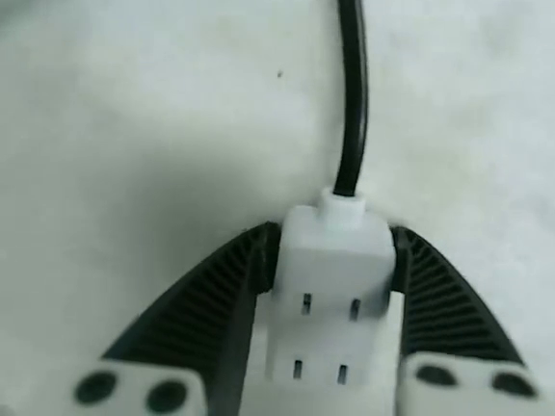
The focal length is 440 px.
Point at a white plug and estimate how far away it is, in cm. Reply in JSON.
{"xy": [337, 257], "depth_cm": 12.2}
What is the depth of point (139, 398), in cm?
7.0
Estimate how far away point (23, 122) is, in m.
0.139
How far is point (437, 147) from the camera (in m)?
0.140
